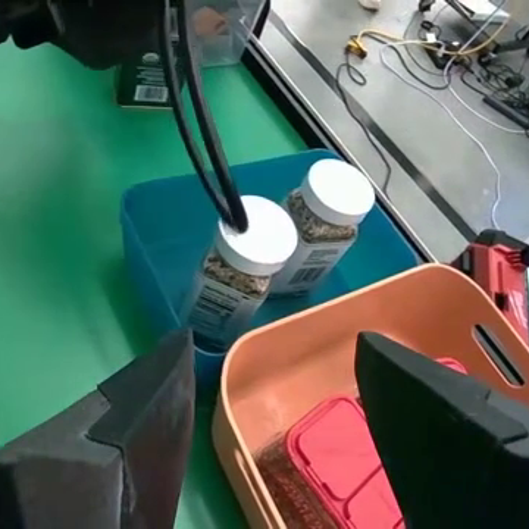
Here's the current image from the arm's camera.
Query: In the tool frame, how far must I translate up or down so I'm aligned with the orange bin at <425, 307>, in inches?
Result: down: 3.7 inches
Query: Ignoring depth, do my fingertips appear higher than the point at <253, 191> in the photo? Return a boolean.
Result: false
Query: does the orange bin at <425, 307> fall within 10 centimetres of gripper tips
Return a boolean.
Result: false
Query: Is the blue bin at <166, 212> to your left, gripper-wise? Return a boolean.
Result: true
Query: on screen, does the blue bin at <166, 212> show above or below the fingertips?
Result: above
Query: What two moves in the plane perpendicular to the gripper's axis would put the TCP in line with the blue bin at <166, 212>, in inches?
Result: left: 2.3 inches; down: 1.1 inches
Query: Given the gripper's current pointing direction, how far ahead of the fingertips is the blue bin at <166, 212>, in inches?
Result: approx. 9.2 inches
